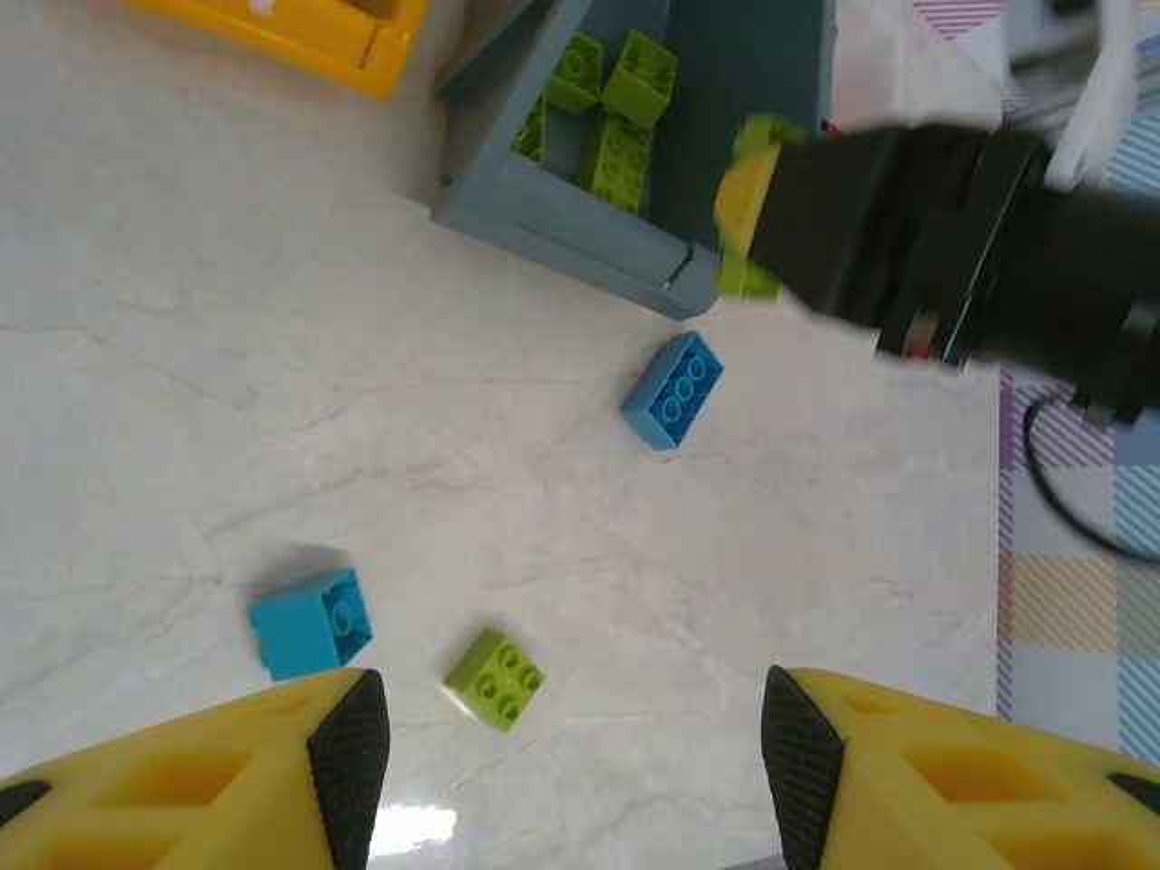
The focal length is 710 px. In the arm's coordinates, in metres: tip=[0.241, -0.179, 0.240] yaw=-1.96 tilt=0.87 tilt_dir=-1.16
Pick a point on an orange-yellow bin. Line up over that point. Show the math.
Orange-yellow bin: pixel (356, 44)
Spot straight below the gripper: (197, 594)
Offset right in the picture ≈ 0.035 m
Offset up in the picture ≈ 0.211 m
Picture right, in the arm's axes = (cos(yaw), sin(yaw)) = (cos(-1.96), sin(-1.96)) = (-0.379, -0.925)
Picture up, in the arm's axes = (-sin(yaw), cos(yaw)) = (0.925, -0.379)
Move = offset right × picture right + offset up × picture up = 0.035 × (-0.379, -0.925) + 0.211 × (0.925, -0.379) = (0.182, -0.112) m
New position = tip + move = (0.241, -0.179) + (0.182, -0.112) = (0.423, -0.291) m
Distance to move = √(0.182² + (-0.112)²) = 0.214 m
Lined up already (within 0.02 m)? 0.214 ≥ 0.02, so no
